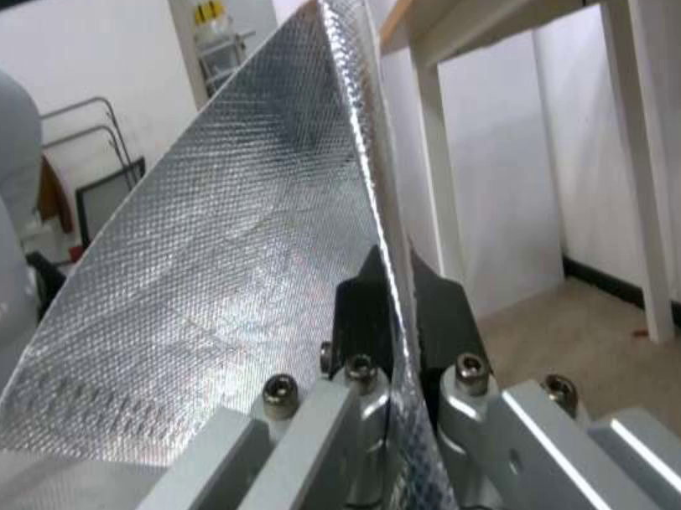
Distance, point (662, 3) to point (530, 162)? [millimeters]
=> 548 millimeters
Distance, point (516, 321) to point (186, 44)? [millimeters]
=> 3120 millimeters
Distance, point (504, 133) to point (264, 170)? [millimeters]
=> 1359 millimeters
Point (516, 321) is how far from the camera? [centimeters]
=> 134.5 centimeters
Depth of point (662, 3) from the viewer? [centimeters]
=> 86.7 centimeters
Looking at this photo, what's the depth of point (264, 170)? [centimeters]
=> 16.7 centimeters
